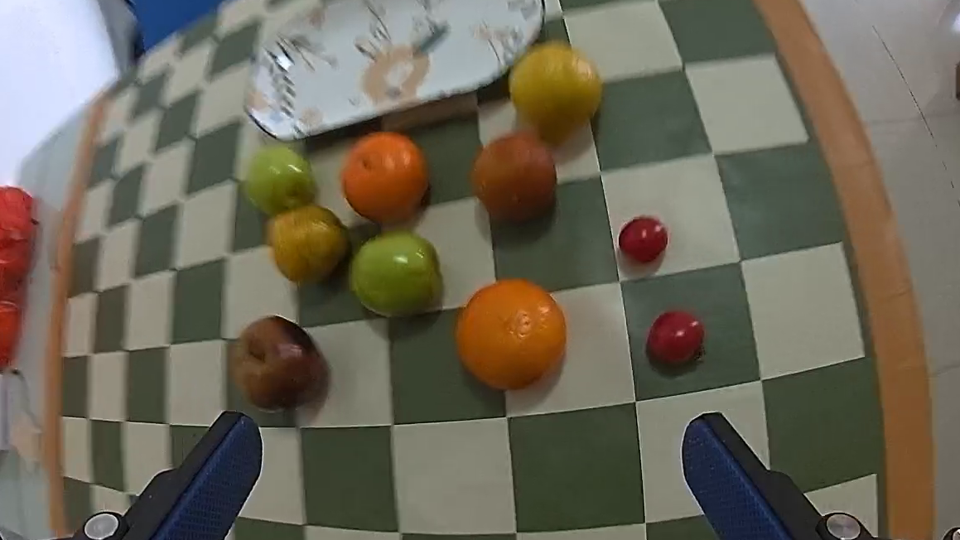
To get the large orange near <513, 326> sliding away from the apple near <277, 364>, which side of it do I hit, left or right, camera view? left
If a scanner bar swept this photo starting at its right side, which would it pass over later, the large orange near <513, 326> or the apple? the apple
